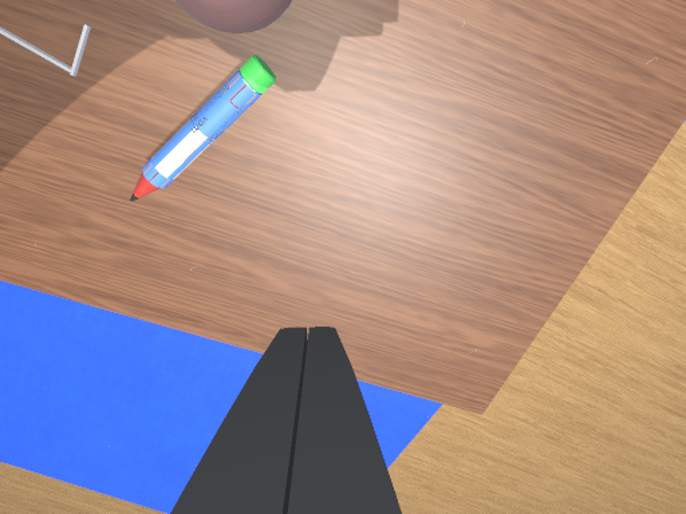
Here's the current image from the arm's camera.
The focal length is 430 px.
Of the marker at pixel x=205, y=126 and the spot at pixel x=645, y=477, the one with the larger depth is the spot at pixel x=645, y=477.
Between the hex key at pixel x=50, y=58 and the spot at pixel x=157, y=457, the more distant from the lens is the spot at pixel x=157, y=457.
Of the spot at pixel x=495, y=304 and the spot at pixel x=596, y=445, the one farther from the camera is the spot at pixel x=596, y=445.
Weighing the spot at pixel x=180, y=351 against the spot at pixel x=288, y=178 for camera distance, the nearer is the spot at pixel x=288, y=178.
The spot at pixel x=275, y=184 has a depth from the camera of 283 millimetres.
